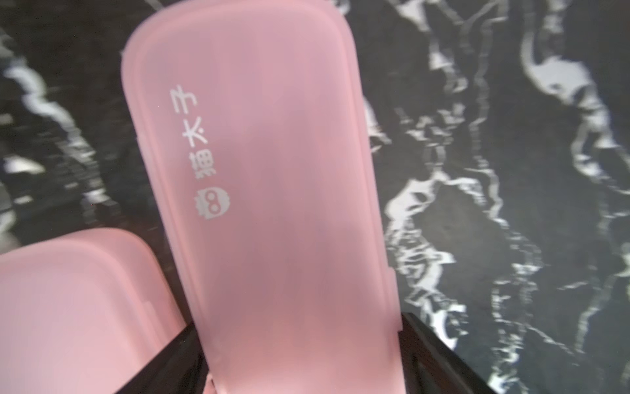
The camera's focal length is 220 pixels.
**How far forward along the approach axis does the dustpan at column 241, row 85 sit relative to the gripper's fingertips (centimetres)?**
3.2 cm

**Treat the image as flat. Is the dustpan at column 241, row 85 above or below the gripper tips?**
above

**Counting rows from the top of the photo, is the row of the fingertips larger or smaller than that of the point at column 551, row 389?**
smaller

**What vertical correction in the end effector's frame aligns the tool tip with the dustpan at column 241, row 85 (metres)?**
up by 0.086 m

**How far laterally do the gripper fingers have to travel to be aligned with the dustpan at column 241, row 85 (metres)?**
left by 0.026 m

